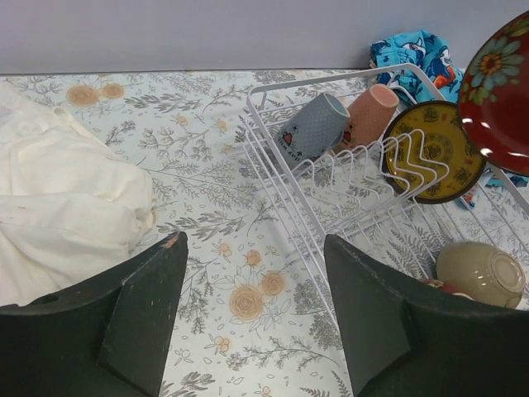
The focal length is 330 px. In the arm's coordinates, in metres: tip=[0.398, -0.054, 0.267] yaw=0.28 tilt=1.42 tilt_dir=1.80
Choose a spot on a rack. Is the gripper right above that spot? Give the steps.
Rack: at (340, 194)
Going straight down, the gripper lands at: (195, 327)
Error right in the picture ≈ 0.198 m
Error up in the picture ≈ 0.197 m
Picture right, in the arm's axes = (cos(yaw), sin(yaw)) = (cos(0.28), sin(0.28)) = (0.961, 0.276)
Picture up, in the arm's axes = (-sin(yaw), cos(yaw)) = (-0.276, 0.961)
Move = error right × picture right + error up × picture up = 0.198 × (0.961, 0.276) + 0.197 × (-0.276, 0.961) = (0.136, 0.244) m
Goal = tip + move = (0.398, -0.054) + (0.136, 0.244) = (0.534, 0.190) m
Length of the move = √(0.136² + 0.244²) = 0.279 m
Lined up (within 0.02 m)? 0.279 ≥ 0.02, so no
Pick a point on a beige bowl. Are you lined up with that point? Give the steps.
Beige bowl: at (485, 273)
Going straight down, the gripper lands at: (195, 327)
Error right in the picture ≈ 0.346 m
Error up in the picture ≈ 0.066 m
Picture right, in the arm's axes = (cos(yaw), sin(yaw)) = (cos(0.28), sin(0.28)) = (0.961, 0.276)
Picture up, in the arm's axes = (-sin(yaw), cos(yaw)) = (-0.276, 0.961)
Move = error right × picture right + error up × picture up = 0.346 × (0.961, 0.276) + 0.066 × (-0.276, 0.961) = (0.314, 0.159) m
Goal = tip + move = (0.398, -0.054) + (0.314, 0.159) = (0.712, 0.105) m
Length of the move = √(0.314² + 0.159²) = 0.352 m
Lined up (within 0.02 m)? 0.352 ≥ 0.02, so no
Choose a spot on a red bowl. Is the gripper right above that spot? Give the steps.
Red bowl: at (493, 102)
Going straight down, the gripper lands at: (195, 327)
Error right in the picture ≈ 0.254 m
Error up in the picture ≈ 0.190 m
Picture right, in the arm's axes = (cos(yaw), sin(yaw)) = (cos(0.28), sin(0.28)) = (0.961, 0.276)
Picture up, in the arm's axes = (-sin(yaw), cos(yaw)) = (-0.276, 0.961)
Move = error right × picture right + error up × picture up = 0.254 × (0.961, 0.276) + 0.190 × (-0.276, 0.961) = (0.192, 0.253) m
Goal = tip + move = (0.398, -0.054) + (0.192, 0.253) = (0.590, 0.199) m
Length of the move = √(0.192² + 0.253²) = 0.318 m
Lined up (within 0.02 m)? 0.318 ≥ 0.02, so no
